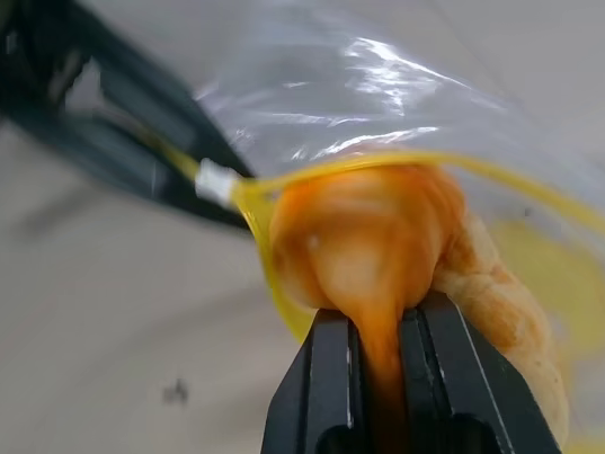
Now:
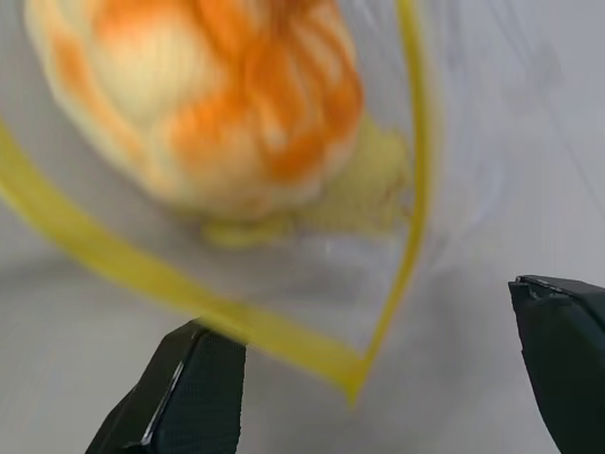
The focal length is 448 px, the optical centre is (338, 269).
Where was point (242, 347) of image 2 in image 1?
on the gripper
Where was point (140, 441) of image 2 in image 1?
on the gripper
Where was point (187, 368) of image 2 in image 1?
on the gripper
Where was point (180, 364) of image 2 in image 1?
on the gripper
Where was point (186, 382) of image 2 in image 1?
on the gripper
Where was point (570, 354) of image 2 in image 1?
on the gripper
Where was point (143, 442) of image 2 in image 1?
on the gripper
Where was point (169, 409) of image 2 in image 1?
on the gripper
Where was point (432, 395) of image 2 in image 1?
out of view
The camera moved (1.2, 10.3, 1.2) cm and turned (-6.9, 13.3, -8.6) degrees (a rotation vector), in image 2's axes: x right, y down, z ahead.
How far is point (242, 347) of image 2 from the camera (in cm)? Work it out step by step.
Match in image 1: it moves with the camera, so can't triangulate
Estimated depth ≈ 9.1 cm
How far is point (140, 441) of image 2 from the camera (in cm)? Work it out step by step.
Match in image 1: it moves with the camera, so can't triangulate
Estimated depth ≈ 5.9 cm
